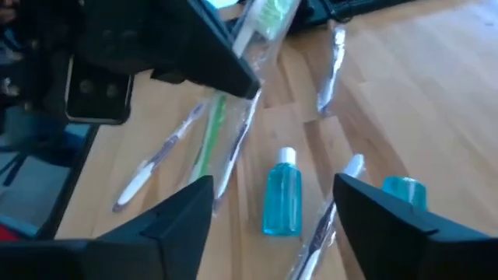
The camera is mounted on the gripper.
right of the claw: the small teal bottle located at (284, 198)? yes
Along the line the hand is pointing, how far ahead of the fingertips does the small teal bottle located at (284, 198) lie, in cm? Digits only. 11.2
